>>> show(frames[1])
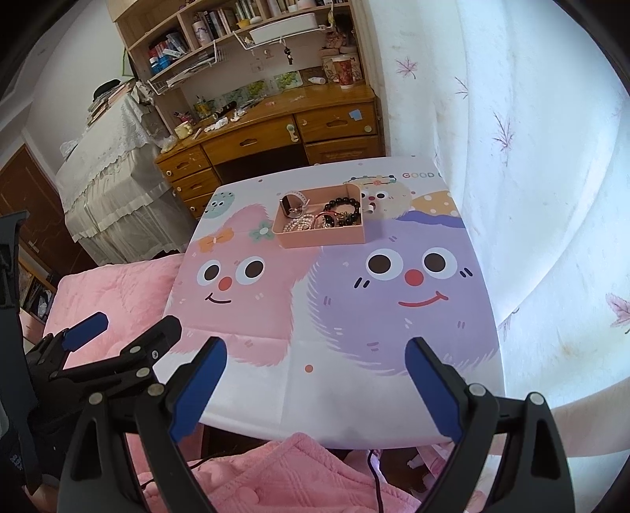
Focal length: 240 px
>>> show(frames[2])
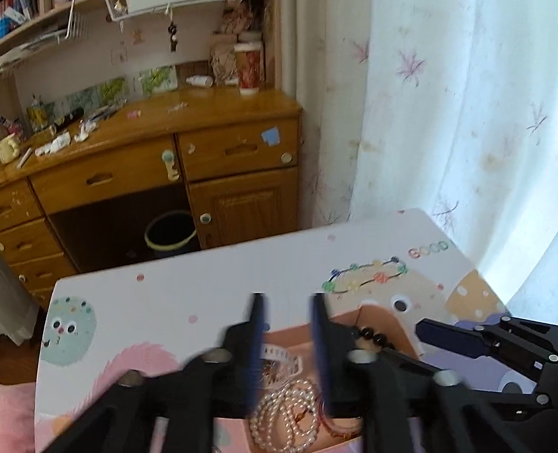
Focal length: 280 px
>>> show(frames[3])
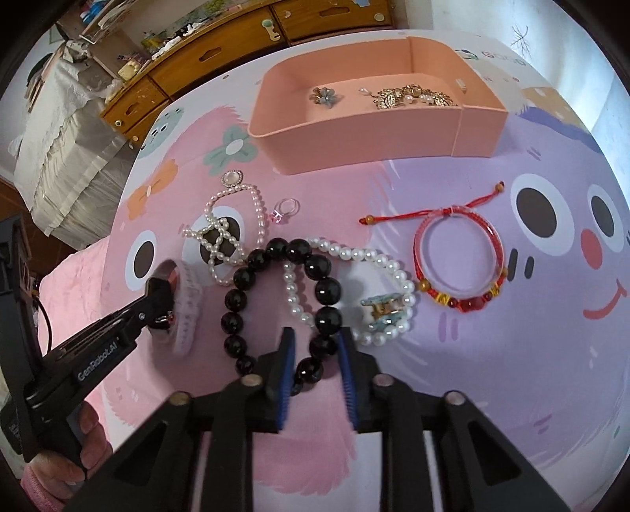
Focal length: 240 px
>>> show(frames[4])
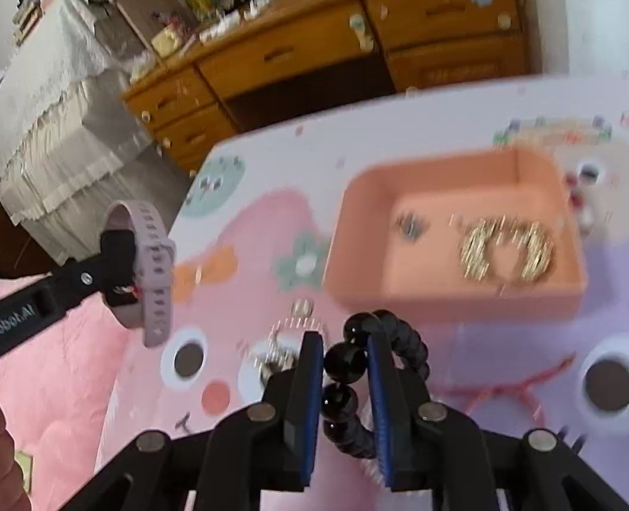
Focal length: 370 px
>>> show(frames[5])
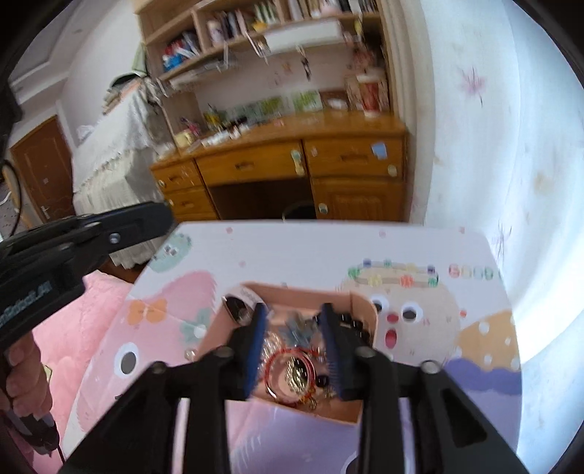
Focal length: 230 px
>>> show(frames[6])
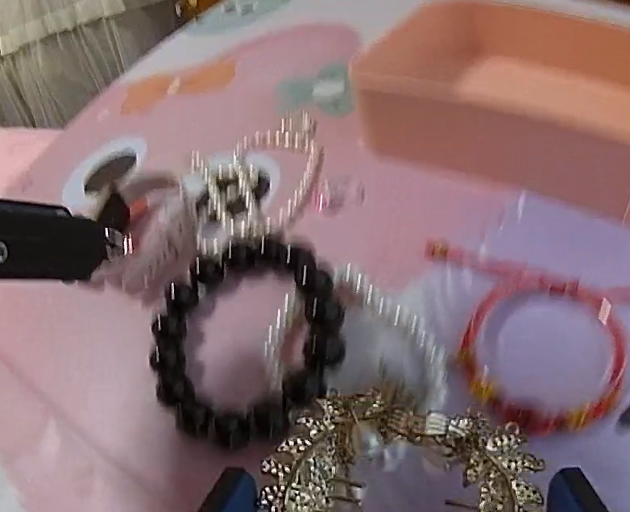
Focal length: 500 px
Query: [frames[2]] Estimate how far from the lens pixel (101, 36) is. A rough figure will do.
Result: Its depth is about 31 in.
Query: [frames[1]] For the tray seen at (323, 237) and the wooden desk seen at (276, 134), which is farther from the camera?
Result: The wooden desk, I'd say.
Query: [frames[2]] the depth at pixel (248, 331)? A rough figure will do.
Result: 4 in from the camera.
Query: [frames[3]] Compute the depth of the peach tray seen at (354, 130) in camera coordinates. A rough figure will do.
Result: About 5 in from the camera.
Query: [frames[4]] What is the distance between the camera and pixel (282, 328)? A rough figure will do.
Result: Maybe 12 in.
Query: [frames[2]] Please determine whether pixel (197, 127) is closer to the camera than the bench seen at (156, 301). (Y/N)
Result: N
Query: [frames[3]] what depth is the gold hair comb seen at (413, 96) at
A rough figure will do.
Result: That's 6 in.
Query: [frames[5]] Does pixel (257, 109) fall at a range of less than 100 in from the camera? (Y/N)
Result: Y
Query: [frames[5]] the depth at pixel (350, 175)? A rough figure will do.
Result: 28 in, roughly.
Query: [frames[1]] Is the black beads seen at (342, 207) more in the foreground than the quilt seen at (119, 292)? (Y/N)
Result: Y
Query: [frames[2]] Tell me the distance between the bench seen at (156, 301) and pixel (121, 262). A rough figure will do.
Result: Roughly 41 in.
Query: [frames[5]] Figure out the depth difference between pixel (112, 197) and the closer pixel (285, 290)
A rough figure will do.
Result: Pixel (112, 197) sits 32 in further back.
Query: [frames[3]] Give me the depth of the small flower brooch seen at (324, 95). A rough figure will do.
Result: Looks like 7 in.
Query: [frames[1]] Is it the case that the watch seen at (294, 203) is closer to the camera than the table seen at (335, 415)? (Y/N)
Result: N
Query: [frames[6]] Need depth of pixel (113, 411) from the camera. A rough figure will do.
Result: It's about 7 in away.
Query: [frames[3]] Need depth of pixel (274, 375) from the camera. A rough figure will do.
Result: Around 3 in.
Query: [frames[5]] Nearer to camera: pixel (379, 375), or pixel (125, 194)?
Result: Pixel (379, 375) is closer to the camera.
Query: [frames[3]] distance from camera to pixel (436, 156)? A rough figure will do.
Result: About 6 in.
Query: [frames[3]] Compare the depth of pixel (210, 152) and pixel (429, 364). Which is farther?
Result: Pixel (210, 152) sits farther back.
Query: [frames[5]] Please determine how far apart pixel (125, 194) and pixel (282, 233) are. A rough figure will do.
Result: I get 46 in.
